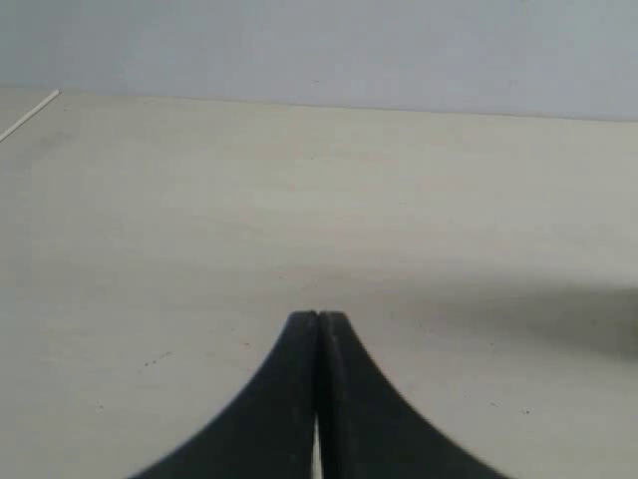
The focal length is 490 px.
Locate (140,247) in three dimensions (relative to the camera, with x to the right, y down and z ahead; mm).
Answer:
(-149, 26, 414)

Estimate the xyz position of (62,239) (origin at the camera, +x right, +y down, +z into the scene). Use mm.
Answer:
(-216, 18, 420)

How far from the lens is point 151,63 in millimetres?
640

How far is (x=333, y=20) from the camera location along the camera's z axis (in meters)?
0.597

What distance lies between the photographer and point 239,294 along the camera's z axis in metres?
0.374

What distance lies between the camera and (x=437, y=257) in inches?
16.51

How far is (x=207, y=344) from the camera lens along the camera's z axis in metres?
0.334

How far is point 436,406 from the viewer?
303 mm

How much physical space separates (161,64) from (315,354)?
2.041 feet

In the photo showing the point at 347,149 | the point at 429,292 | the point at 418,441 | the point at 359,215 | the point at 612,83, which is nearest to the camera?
the point at 418,441

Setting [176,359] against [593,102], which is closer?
[176,359]

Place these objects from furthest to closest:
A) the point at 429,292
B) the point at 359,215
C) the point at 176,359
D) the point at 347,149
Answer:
the point at 347,149 > the point at 359,215 > the point at 429,292 > the point at 176,359

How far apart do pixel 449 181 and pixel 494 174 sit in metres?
0.057

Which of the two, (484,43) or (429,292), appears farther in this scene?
(484,43)

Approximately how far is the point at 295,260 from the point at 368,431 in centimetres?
34.0

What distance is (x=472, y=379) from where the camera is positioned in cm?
32.0

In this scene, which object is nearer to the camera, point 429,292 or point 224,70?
point 429,292

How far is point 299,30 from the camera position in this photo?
605 millimetres

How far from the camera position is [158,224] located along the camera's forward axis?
443 mm

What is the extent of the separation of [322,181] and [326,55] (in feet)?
0.652

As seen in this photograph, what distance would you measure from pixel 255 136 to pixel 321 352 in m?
0.516

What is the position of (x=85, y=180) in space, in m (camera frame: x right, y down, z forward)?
(-0.233, -0.037, 0.497)
